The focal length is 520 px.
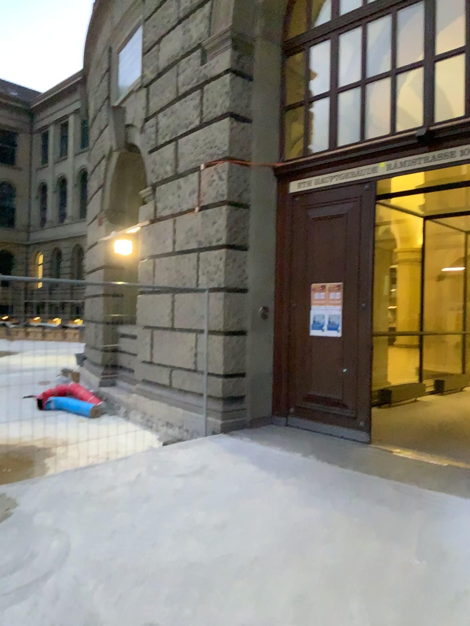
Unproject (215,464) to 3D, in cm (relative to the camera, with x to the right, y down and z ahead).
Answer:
(-16, 139, 455)

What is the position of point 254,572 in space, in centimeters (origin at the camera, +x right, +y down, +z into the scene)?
(11, 147, 288)

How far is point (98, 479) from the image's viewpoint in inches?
166

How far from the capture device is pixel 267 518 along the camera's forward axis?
11.8 feet

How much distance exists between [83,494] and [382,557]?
2217mm

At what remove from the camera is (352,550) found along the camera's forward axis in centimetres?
316

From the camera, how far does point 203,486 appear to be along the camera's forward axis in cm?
413

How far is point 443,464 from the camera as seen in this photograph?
15.6 ft

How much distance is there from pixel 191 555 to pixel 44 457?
6.54 feet

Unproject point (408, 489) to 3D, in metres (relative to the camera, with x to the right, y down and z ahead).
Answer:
(1.40, 1.46, 4.16)

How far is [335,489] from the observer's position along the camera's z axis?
4.12 metres

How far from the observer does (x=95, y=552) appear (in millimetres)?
3129

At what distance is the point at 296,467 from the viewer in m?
4.55

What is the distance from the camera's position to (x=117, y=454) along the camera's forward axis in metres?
4.88
